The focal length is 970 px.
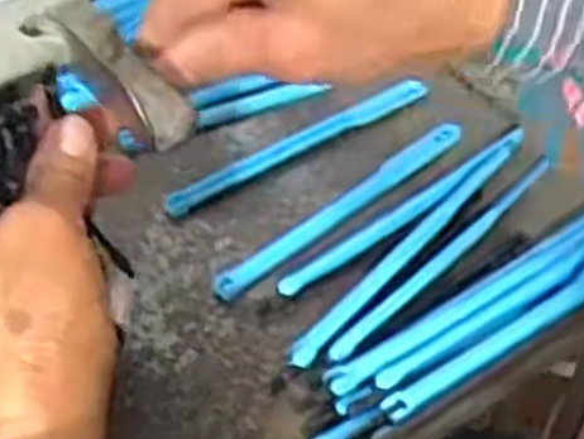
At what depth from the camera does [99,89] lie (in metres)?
0.315

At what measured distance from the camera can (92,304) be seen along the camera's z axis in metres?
0.283

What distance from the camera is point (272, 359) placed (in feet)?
1.217

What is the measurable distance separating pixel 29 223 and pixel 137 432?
4.08 inches

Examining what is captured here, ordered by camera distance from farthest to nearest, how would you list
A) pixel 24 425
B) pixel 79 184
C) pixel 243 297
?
pixel 243 297
pixel 79 184
pixel 24 425

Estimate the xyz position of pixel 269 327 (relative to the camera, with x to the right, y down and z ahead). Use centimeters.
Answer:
(-0.9, 4.2, 38.2)

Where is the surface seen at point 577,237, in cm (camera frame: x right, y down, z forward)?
(11.3, 0.7, 39.5)

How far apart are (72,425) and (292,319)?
0.429 ft

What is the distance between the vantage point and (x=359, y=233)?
411mm

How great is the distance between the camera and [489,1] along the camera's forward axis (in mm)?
293

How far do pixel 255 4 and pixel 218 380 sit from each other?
149 mm

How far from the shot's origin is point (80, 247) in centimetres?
28.7

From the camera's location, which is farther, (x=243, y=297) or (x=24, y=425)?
(x=243, y=297)

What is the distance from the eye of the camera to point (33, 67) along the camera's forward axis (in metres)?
0.308

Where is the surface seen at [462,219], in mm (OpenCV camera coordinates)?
(71, 0, 413)

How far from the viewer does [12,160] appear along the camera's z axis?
0.293m

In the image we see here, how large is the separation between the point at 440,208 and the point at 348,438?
0.397 ft

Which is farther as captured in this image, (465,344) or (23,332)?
(465,344)

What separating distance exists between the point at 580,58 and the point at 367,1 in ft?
0.216

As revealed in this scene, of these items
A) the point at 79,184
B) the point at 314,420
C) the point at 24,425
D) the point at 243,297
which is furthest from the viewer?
the point at 243,297

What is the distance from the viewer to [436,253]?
1.321 feet

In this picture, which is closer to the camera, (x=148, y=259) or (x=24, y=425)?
(x=24, y=425)

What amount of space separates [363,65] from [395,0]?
22 mm
